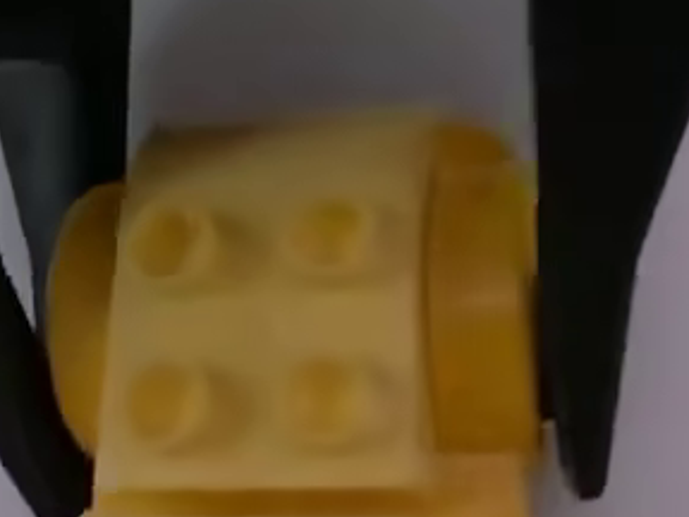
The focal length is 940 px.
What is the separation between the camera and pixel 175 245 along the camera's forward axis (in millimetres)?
97

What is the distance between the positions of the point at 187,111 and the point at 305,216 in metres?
0.063

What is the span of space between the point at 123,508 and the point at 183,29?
8.9cm

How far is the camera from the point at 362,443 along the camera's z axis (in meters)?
0.088

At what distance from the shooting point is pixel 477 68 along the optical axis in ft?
0.482

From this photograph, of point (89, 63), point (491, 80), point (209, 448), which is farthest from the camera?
point (491, 80)

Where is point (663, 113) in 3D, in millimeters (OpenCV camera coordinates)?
(26, -12, 76)

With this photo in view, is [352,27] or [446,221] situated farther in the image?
[352,27]

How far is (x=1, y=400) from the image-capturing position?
0.348 feet

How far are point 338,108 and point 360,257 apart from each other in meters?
0.062

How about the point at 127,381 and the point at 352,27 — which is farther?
the point at 352,27

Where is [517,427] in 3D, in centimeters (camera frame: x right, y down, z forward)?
(1.8, 1.7, 9.5)

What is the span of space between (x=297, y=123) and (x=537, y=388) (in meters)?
0.038

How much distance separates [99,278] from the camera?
0.336 feet

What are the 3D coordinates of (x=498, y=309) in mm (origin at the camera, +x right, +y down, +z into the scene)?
(15, 5, 92)

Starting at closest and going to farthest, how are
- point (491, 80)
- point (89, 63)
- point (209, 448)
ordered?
point (209, 448) < point (89, 63) < point (491, 80)

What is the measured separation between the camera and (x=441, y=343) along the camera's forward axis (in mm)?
92

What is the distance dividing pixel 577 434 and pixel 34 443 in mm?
61

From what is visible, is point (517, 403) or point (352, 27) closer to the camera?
point (517, 403)

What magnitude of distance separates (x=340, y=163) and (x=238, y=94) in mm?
58

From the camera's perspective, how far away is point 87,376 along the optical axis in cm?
10.3

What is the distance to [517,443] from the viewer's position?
0.096 metres

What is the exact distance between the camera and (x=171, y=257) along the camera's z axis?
0.318 feet
